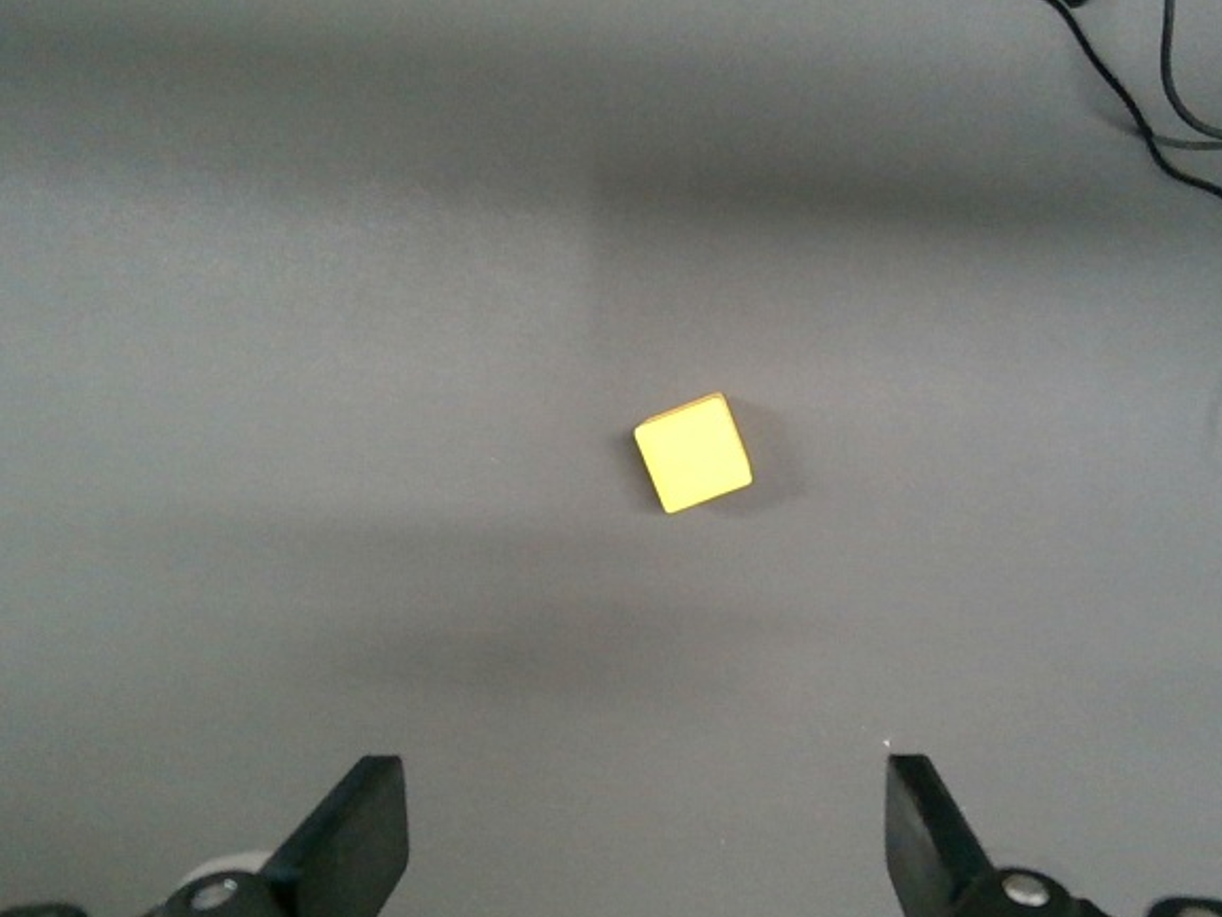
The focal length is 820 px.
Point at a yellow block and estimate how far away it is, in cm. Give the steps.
Pixel: (693, 454)
Edge pixels: (676, 407), (711, 498)
Span in the image = √((711 - 676)² + (498 - 407)²) = 97 px
Real span ≈ 5.2 cm
Depth = focal length · real span / span in the image = 820 · 5.2 / 97 = 44.0 cm
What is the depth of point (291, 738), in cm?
54.0
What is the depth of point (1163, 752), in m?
0.506
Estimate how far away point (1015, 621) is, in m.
0.498
